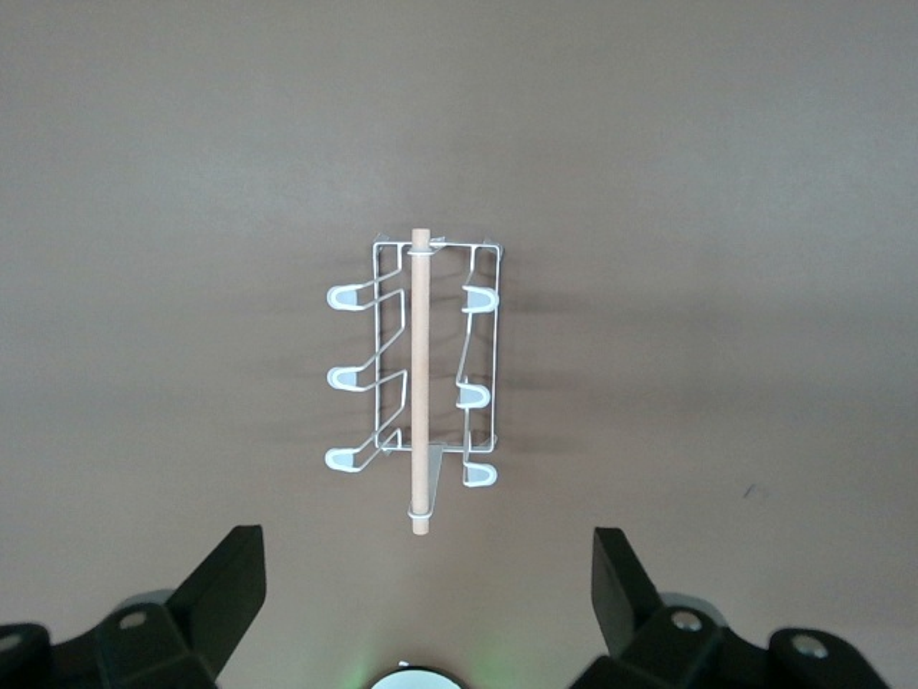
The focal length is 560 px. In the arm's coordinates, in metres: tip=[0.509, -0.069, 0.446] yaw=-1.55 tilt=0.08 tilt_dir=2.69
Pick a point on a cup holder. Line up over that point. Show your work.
Cup holder: at (416, 366)
Where the gripper would land: (469, 341)
Offset right in the image: about -0.036 m
Offset up in the image: about 0.006 m, ignoring height (the point only appears below the landing spot because of the viewpoint)
Image right, in the arm's axes = (cos(yaw), sin(yaw)) = (cos(-1.55), sin(-1.55)) = (0.021, -1.000)
Image up, in the arm's axes = (-sin(yaw), cos(yaw)) = (1.000, 0.021)
Move = offset right * image right + offset up * image up = -0.036 * (0.021, -1.000) + 0.006 * (1.000, 0.021) = (0.005, 0.036) m
Target = tip + move = (0.509, -0.069) + (0.005, 0.036) = (0.514, -0.033) m
Distance to move = sqrt(0.005^2 + 0.036^2) = 0.036 m
Lined up already (within 0.02 m)? 0.036 >= 0.02, so no
